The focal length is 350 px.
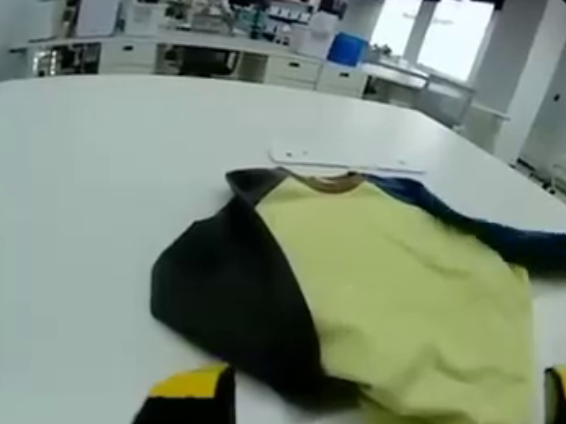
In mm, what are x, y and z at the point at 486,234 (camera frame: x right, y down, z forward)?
(259, 29, 386)

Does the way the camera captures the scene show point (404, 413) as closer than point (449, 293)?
Yes

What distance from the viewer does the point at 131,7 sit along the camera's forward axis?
6.131 feet

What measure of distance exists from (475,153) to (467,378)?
860 millimetres

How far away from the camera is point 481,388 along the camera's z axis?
0.190m

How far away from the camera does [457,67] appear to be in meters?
4.991

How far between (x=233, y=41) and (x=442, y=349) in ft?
8.869

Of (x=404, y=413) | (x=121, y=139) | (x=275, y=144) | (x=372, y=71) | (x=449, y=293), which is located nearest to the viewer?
(x=404, y=413)

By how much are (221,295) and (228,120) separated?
48.3 cm

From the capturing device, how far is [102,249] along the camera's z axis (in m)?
0.285

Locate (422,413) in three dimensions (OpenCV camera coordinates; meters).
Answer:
(0.076, 0.122, 0.169)

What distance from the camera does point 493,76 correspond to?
373.2 cm

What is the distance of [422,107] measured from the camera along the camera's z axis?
2.691m

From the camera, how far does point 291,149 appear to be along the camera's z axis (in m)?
0.569

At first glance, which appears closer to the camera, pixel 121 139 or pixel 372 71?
pixel 121 139

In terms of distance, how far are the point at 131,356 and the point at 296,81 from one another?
2.417 meters

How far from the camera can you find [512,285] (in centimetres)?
30.7
